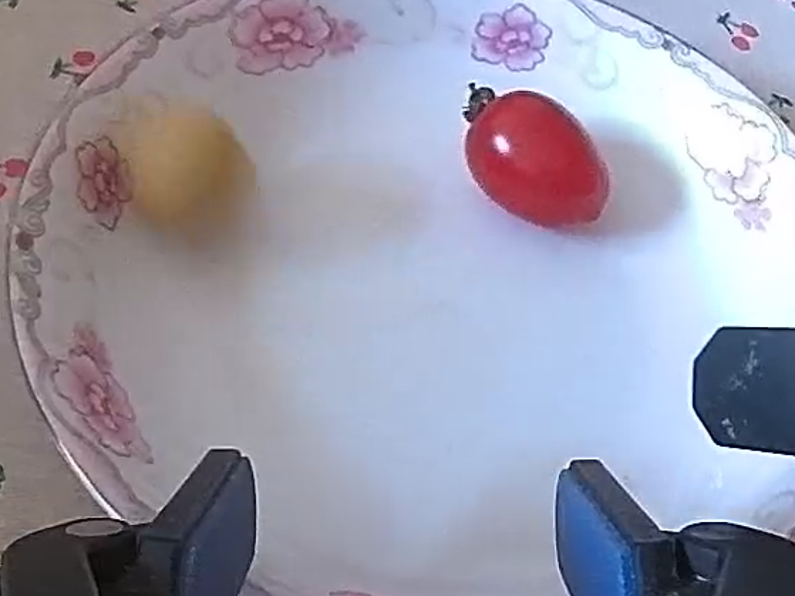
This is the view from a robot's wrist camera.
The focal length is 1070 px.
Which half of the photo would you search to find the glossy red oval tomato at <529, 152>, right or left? Right.
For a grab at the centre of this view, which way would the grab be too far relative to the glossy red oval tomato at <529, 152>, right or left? Left.
